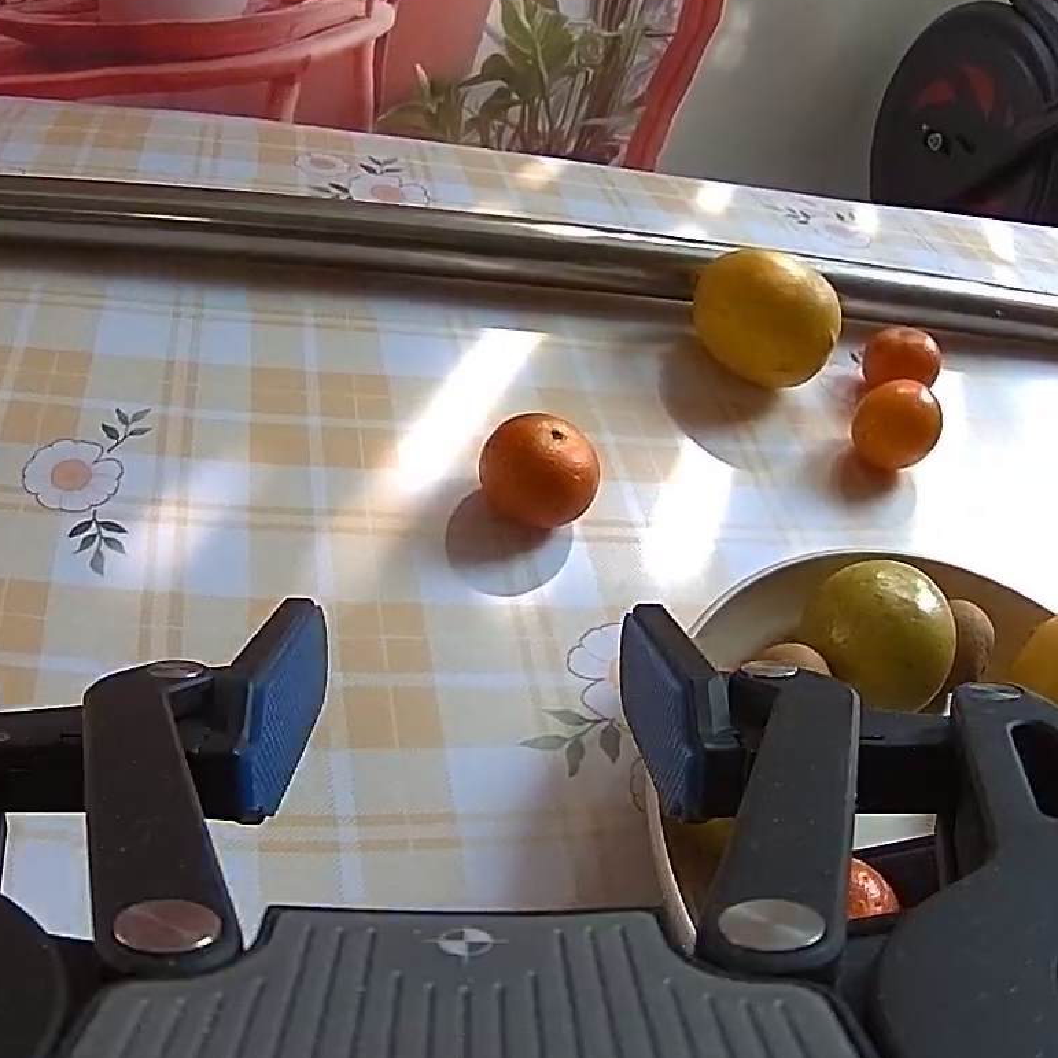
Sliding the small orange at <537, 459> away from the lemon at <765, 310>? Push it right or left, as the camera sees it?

left

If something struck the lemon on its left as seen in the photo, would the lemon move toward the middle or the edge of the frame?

the edge

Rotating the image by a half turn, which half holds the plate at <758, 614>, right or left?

left

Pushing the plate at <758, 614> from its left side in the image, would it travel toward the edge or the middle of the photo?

the edge

